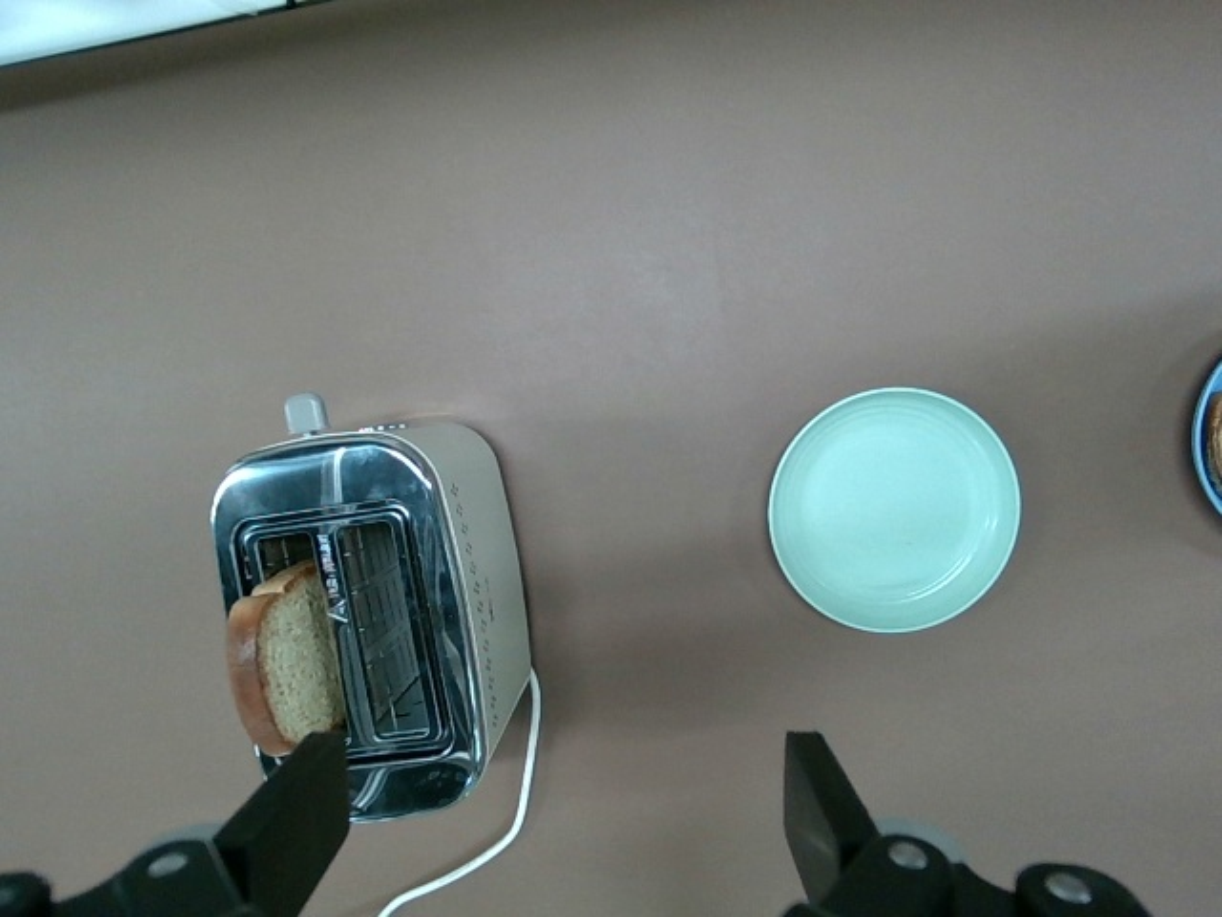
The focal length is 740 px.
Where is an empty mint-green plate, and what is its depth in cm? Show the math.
Position in the image: (894, 511)
Edge pixels: (768, 511), (1020, 511)
Size in the image = 1020 − 768 = 252 px
Physical size ≈ 20.1 cm
Depth = focal length × physical size / size in the image = 740 × 20.1 / 252 = 59.0 cm
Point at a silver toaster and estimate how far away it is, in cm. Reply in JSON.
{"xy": [375, 614], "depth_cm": 47.3}
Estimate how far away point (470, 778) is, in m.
0.47
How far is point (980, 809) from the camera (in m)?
0.63
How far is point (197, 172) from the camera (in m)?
0.62
